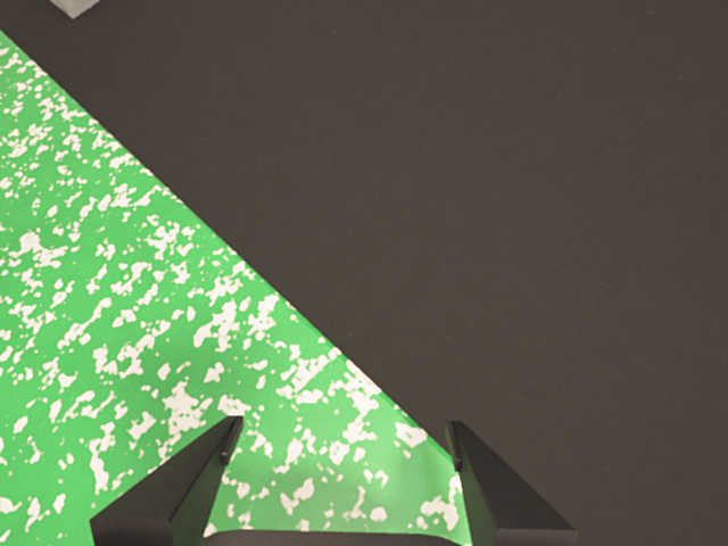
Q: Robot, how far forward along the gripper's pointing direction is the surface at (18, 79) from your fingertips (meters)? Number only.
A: 0.243
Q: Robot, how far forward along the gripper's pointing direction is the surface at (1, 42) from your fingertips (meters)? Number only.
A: 0.280
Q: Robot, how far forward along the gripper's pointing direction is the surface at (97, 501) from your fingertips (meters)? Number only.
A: 0.028
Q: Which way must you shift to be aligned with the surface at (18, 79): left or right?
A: left
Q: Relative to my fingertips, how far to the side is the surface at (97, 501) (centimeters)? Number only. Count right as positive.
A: -11.0
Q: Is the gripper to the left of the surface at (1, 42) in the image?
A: nope
